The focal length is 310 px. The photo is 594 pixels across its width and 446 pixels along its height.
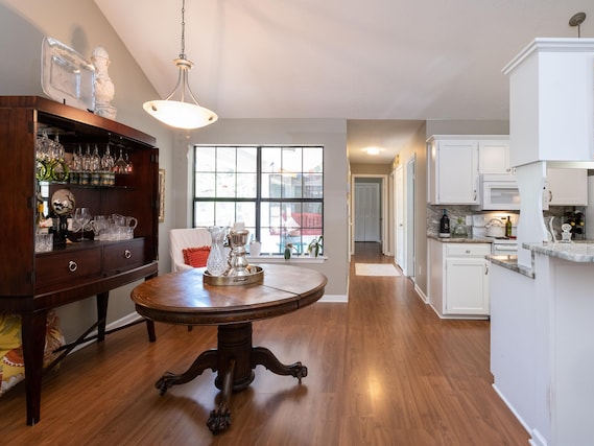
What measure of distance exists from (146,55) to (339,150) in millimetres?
2397

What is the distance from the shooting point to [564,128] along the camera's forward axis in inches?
59.8

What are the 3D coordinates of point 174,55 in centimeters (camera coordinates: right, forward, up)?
(-126, 323, 173)

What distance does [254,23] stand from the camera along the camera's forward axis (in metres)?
2.83

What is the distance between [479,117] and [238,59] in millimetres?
2960

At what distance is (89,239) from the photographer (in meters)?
2.47

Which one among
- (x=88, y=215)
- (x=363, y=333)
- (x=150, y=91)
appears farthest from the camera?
(x=150, y=91)

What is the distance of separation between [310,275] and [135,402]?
1293 millimetres

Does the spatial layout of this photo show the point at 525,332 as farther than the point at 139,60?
No

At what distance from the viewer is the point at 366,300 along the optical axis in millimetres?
4122

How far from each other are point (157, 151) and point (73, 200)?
76cm

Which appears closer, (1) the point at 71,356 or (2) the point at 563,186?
(1) the point at 71,356

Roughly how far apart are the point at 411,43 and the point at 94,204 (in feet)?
10.5

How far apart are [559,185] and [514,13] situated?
1.93m

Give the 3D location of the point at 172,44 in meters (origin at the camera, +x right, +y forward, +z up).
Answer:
(-1.23, 3.11, 1.78)

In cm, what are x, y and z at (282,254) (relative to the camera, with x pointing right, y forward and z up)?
(-20, 424, -43)

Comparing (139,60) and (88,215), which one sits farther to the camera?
(139,60)

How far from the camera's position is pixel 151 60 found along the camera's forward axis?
129 inches

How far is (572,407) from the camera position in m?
1.43

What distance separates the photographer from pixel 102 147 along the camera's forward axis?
102 inches

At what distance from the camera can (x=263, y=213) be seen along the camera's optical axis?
4291 mm

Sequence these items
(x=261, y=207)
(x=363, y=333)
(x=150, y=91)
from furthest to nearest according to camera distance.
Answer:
(x=261, y=207)
(x=150, y=91)
(x=363, y=333)

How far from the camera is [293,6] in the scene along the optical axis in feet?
8.58
